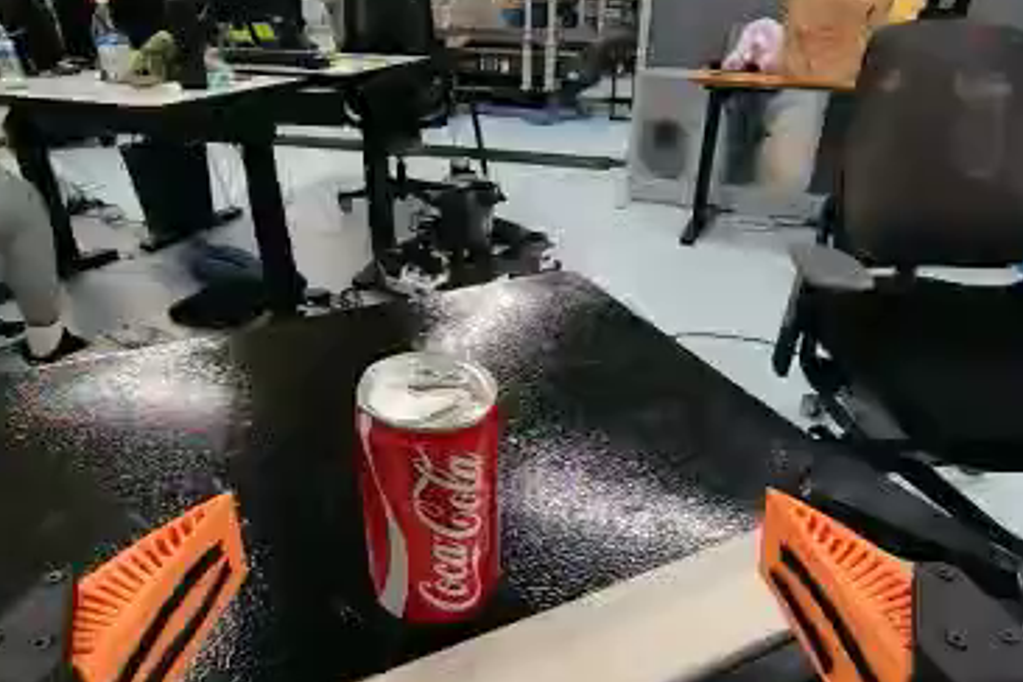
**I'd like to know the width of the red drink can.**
0.056 m

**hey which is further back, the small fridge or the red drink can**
the small fridge

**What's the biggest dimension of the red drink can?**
0.117 m

